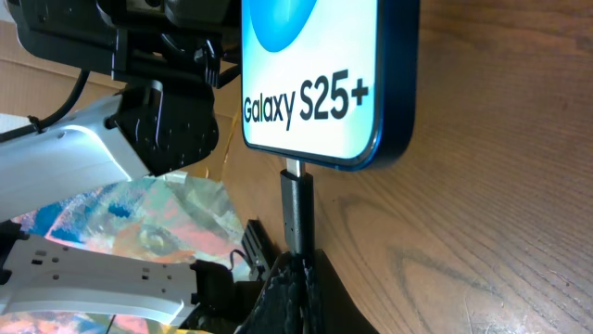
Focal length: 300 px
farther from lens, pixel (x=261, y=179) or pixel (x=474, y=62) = Pixel (x=261, y=179).
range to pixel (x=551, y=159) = 21 cm.
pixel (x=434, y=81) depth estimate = 31 cm.
